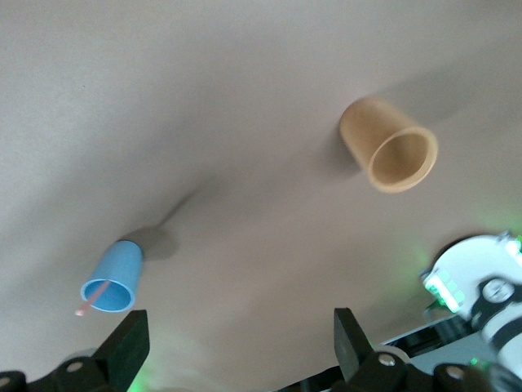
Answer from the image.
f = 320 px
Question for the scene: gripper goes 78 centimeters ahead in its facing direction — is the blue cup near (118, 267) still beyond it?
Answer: No
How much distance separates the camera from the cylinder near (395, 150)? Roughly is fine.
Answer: 43 centimeters
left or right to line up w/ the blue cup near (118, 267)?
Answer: Left
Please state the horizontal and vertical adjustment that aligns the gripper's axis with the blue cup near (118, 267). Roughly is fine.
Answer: Left by 22 centimeters, then down by 9 centimeters
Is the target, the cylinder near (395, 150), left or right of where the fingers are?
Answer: Right
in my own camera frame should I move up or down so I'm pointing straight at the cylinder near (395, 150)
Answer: Up
